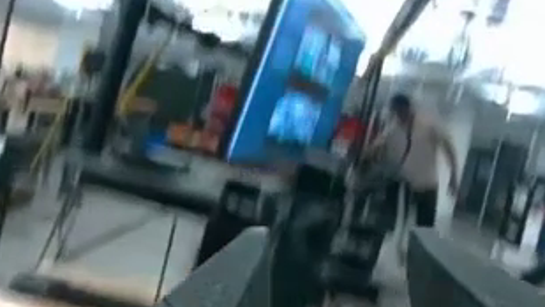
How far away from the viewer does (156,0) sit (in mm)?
1417

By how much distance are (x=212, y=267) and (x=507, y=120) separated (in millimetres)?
4593

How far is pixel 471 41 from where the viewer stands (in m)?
4.241

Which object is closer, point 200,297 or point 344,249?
point 200,297

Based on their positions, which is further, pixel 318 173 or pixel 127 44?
pixel 127 44

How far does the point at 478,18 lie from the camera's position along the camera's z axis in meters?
4.200

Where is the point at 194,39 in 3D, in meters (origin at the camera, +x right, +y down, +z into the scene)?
(-0.210, -0.309, 1.557)

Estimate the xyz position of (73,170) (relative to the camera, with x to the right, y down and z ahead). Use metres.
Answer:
(-0.442, 0.037, 1.281)

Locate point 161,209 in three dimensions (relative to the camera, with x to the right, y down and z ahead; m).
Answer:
(-0.240, 0.120, 1.247)

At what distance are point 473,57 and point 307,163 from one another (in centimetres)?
393.8

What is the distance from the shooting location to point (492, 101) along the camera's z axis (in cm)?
429.6

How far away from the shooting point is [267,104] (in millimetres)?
1215

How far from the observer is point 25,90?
4.524 m

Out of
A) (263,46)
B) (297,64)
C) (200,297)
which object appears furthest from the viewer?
(297,64)

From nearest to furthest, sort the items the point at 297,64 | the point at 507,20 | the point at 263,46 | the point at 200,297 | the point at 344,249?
the point at 200,297
the point at 344,249
the point at 263,46
the point at 297,64
the point at 507,20

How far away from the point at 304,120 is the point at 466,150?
3239mm

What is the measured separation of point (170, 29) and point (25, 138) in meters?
3.450

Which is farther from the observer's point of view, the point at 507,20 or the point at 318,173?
the point at 507,20

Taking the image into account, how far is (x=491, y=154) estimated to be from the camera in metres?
4.326

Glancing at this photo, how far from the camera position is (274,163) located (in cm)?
133.2

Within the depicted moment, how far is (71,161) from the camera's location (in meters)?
1.298

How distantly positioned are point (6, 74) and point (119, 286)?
4.126 meters

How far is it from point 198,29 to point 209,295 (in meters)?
1.517
